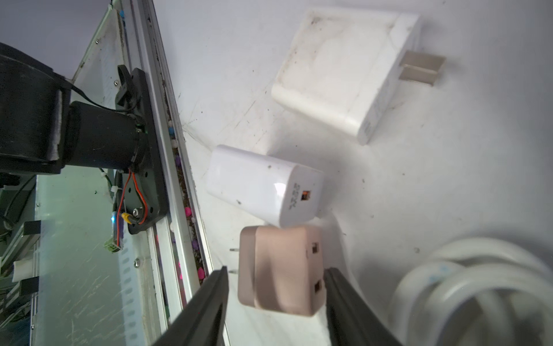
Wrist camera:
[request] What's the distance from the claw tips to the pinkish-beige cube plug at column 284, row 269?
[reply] About 8 millimeters.
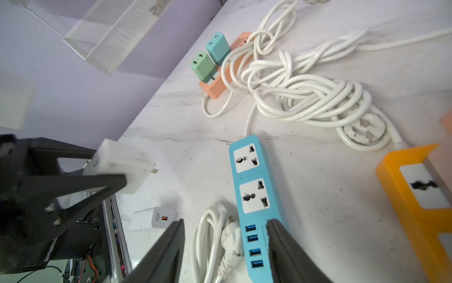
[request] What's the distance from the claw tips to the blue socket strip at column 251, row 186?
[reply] About 115 millimeters.
